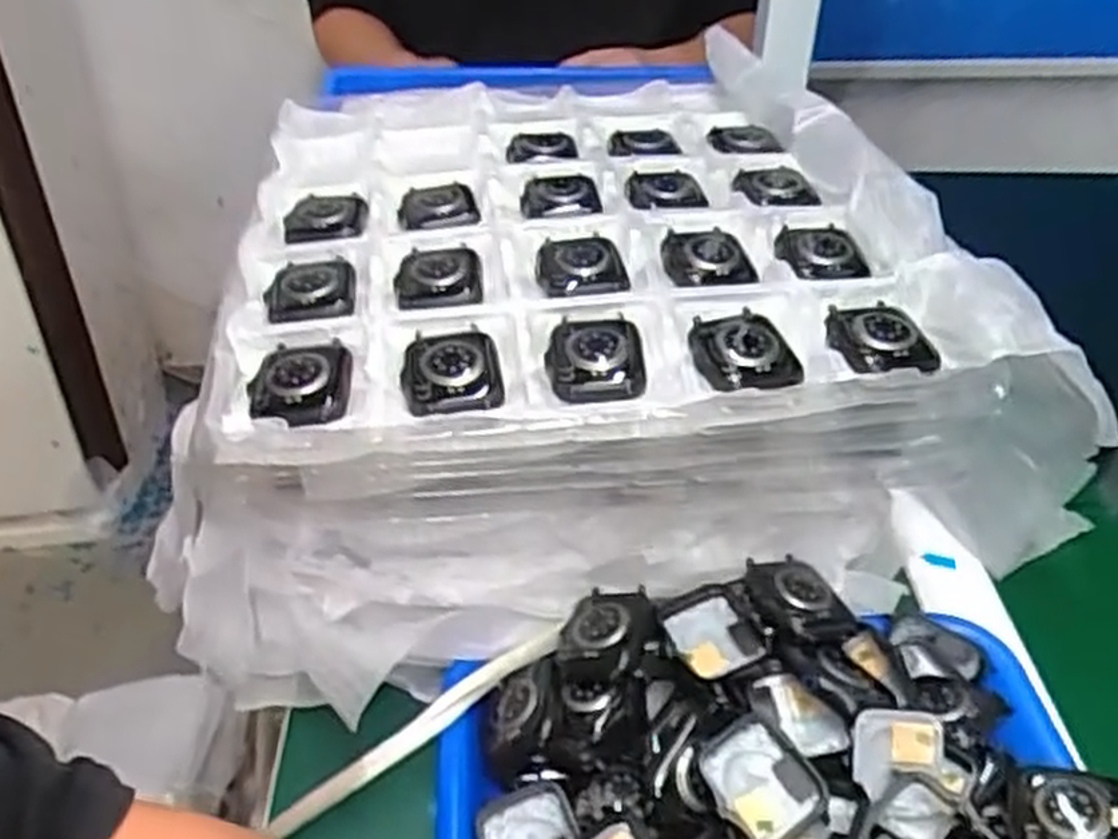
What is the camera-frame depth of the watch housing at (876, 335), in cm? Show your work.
Edges: (828, 343), (931, 344)
Real span across the line of sight ≈ 4.2 cm
Span in the image = sqrt((931 - 828)^2 + (344 - 343)^2) = 103 px
Focal length ≈ 1000 px
Depth = focal length * real span / span in the image = 1000 * 4.2 / 103 = 40.8 cm
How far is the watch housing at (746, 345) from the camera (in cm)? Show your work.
Edges: (692, 358), (798, 358)
Real span across the line of sight ≈ 4.3 cm
Span in the image = 798 - 692 = 106 px
Depth = focal length * real span / span in the image = 1000 * 4.3 / 106 = 40.6 cm
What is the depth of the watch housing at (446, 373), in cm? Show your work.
Edges: (400, 374), (501, 375)
Real span across the line of sight ≈ 4.0 cm
Span in the image = sqrt((501 - 400)^2 + (375 - 374)^2) = 101 px
Depth = focal length * real span / span in the image = 1000 * 4.0 / 101 = 39.6 cm
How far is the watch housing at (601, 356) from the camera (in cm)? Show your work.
Edges: (544, 362), (644, 363)
Real span across the line of sight ≈ 4.0 cm
Span in the image = sqrt((644 - 544)^2 + (363 - 362)^2) = 100 px
Depth = focal length * real span / span in the image = 1000 * 4.0 / 100 = 40.0 cm
